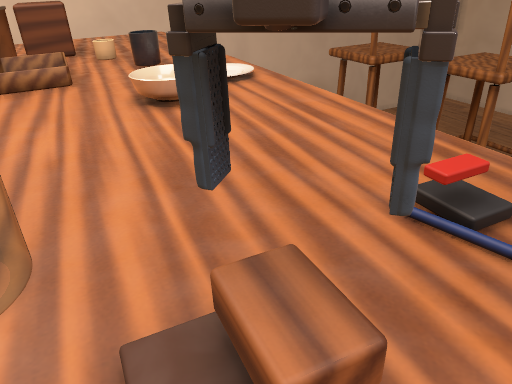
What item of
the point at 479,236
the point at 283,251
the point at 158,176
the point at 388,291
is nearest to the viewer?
the point at 283,251

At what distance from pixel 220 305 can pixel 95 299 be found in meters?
0.143

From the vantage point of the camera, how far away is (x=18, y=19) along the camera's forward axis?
1342 millimetres

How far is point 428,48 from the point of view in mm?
154

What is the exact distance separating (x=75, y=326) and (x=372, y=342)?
0.220 meters

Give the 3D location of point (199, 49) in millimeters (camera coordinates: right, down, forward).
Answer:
(-28, -70, 196)

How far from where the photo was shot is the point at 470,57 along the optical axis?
202.8 cm

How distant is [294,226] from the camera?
40.2 centimetres

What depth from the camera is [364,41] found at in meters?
3.459

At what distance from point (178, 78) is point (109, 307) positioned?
0.656 ft

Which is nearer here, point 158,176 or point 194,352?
point 194,352

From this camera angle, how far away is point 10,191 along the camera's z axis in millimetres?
498

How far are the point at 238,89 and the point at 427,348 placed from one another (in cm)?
75.2

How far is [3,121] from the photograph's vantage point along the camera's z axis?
0.766m

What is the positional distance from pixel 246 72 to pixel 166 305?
0.804 m

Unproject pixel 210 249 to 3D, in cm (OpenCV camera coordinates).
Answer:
(-4.3, 5.4, 37.3)

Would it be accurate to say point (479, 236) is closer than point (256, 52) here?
Yes

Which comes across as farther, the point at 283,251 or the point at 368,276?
the point at 368,276

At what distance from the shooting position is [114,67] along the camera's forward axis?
122.8 cm

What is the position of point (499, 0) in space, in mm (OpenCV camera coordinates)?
(2099, -1651, 3435)

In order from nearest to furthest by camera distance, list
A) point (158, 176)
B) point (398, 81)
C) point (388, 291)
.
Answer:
point (388, 291), point (158, 176), point (398, 81)

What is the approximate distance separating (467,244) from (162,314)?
0.275m

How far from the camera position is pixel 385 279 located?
32.7 cm
